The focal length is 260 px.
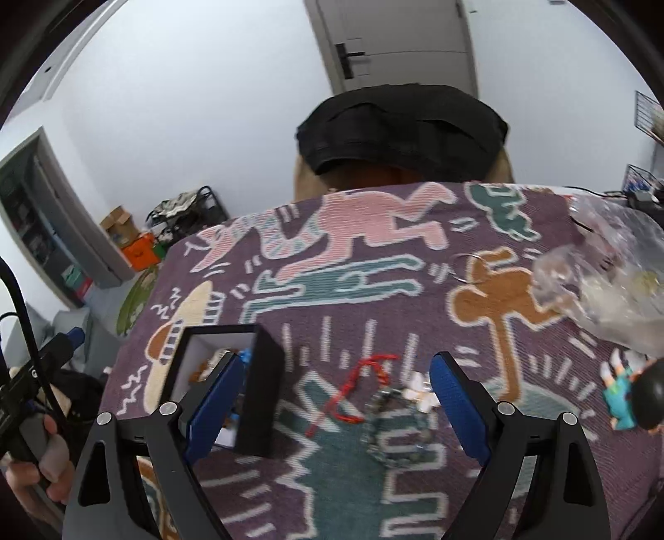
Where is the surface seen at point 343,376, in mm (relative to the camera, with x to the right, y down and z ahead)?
(7, 85, 232)

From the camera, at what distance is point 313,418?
0.689 ft

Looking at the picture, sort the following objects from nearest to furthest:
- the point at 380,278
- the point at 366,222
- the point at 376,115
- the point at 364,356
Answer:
the point at 364,356
the point at 380,278
the point at 366,222
the point at 376,115

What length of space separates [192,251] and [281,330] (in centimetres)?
30.1

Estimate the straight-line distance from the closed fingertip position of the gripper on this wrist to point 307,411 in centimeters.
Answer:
12.0

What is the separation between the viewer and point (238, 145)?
1.420m

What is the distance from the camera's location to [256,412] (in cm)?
18.8

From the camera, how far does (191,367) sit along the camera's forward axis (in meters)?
0.237

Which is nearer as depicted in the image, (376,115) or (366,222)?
(366,222)

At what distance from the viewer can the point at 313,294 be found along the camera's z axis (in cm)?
31.0

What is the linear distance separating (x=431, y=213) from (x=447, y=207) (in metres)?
0.026

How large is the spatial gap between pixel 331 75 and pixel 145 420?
63.26 inches

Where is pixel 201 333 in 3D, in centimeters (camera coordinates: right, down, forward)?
(-14.4, 5.1, 24.5)

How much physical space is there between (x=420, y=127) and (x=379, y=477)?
1.923ft

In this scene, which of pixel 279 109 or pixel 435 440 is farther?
pixel 279 109

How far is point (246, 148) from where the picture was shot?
56.99 inches

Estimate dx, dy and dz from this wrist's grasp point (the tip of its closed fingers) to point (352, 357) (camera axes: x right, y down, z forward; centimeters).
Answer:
(1.5, 3.3, 11.4)

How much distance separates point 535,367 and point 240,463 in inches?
11.62

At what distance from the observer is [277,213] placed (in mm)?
410

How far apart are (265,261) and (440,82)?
152.5 centimetres

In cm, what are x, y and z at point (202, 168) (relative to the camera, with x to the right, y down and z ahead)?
(-96.9, -85.1, 152.8)

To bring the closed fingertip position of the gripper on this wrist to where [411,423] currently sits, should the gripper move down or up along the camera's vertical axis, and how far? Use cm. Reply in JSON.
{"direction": "down", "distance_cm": 7.9}

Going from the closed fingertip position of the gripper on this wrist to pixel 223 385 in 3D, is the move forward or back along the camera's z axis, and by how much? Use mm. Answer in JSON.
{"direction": "back", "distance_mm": 40}

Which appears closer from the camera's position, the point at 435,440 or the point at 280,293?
the point at 435,440

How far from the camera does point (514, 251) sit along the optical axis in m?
0.271

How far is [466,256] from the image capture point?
28.7cm

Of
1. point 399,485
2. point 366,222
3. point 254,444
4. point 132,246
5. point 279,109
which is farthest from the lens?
point 132,246
